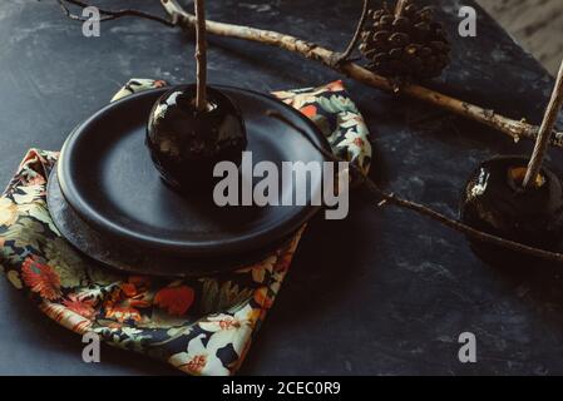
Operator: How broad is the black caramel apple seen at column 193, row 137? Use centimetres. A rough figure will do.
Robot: 8 centimetres, roughly.
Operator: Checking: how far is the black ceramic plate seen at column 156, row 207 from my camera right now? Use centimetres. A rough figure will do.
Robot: About 85 centimetres.
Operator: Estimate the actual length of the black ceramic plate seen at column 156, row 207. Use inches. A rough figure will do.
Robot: around 8 inches
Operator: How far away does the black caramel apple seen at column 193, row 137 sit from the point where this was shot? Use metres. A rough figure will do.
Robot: About 0.83 metres.
